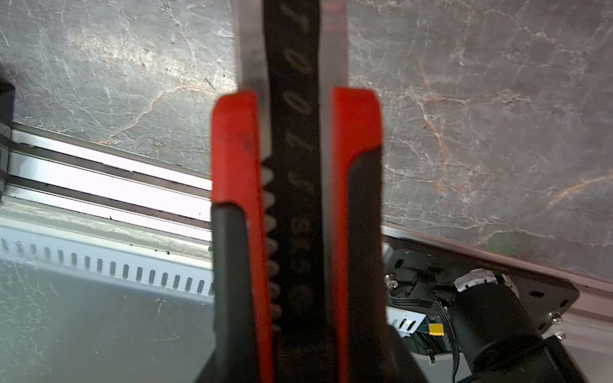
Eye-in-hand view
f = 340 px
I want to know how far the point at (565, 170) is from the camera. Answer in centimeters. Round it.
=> 28 centimeters
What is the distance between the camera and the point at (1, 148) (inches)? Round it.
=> 9 inches
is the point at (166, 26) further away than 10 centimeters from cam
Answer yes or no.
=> Yes
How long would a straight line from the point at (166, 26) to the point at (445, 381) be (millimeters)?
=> 280 millimeters
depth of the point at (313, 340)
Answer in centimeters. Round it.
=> 7 centimeters
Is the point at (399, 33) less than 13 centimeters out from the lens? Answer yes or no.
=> No
